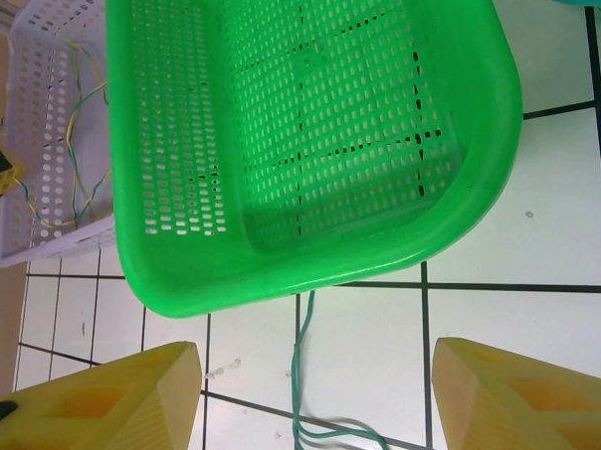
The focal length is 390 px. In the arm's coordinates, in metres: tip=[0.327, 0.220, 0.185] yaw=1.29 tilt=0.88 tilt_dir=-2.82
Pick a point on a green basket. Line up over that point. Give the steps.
Green basket: pixel (314, 126)
Going straight down, the gripper lands at: (480, 323)
Gap right in the picture ≈ -0.105 m
Gap up in the picture ≈ 0.152 m
Picture right, in the arm's axes = (cos(yaw), sin(yaw)) = (cos(1.29), sin(1.29)) = (0.277, 0.961)
Picture up, in the arm's axes = (-sin(yaw), cos(yaw)) = (-0.961, 0.277)
Move = gap right × picture right + gap up × picture up = -0.105 × (0.277, 0.961) + 0.152 × (-0.961, 0.277) = (-0.175, -0.059) m
Goal = tip + move = (0.327, 0.220) + (-0.175, -0.059) = (0.152, 0.161) m
Length of the move = √((-0.175)² + (-0.059)²) = 0.185 m
Lined up before moving (within 0.02 m)? 0.185 ≥ 0.02, so no
